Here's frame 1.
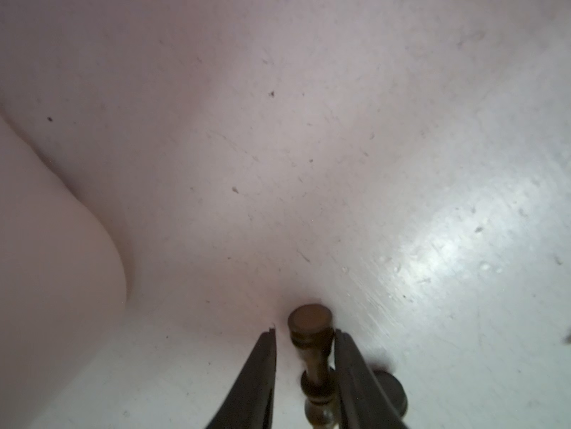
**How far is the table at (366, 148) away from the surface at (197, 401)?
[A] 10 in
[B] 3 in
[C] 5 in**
[C] 5 in

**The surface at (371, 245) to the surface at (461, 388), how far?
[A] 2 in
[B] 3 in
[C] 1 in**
[B] 3 in

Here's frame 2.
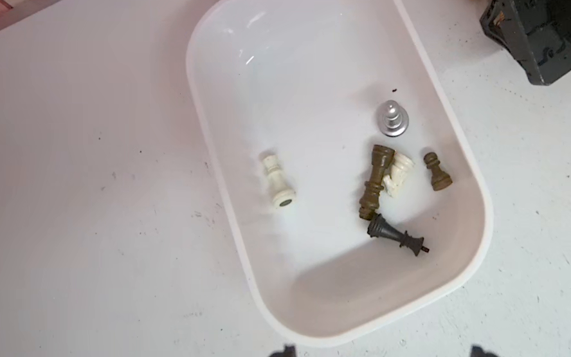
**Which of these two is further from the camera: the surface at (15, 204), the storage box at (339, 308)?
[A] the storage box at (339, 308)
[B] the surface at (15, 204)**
[B] the surface at (15, 204)

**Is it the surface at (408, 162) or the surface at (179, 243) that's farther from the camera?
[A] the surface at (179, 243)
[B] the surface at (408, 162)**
[A] the surface at (179, 243)

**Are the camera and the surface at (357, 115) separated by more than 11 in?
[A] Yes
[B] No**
[A] Yes

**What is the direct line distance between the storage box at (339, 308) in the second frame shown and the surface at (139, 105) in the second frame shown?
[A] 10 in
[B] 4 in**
[A] 10 in

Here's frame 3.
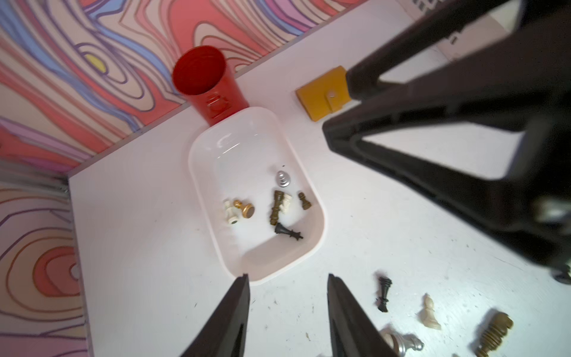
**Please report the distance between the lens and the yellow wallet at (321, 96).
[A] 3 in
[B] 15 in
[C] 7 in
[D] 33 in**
[B] 15 in

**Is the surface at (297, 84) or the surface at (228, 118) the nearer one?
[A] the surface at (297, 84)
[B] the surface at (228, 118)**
[B] the surface at (228, 118)

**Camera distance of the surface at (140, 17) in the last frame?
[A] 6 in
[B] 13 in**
[B] 13 in

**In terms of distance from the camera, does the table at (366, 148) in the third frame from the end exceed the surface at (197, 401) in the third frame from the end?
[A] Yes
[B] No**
[B] No

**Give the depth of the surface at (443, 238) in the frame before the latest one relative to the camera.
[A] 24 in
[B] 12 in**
[B] 12 in

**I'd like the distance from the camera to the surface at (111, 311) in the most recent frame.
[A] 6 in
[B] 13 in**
[B] 13 in

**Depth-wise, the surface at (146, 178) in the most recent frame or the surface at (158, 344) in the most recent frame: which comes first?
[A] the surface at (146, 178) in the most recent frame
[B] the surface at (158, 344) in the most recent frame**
[B] the surface at (158, 344) in the most recent frame

